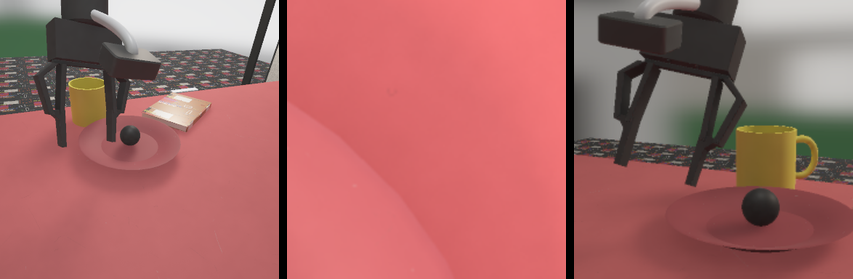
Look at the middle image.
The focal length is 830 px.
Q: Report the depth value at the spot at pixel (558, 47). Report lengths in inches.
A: 7.8
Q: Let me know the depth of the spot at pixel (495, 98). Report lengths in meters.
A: 0.200
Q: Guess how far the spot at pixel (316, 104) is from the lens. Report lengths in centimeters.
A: 19.8
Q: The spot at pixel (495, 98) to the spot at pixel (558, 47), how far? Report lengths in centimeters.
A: 2.0
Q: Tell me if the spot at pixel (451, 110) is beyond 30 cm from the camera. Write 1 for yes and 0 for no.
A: 0
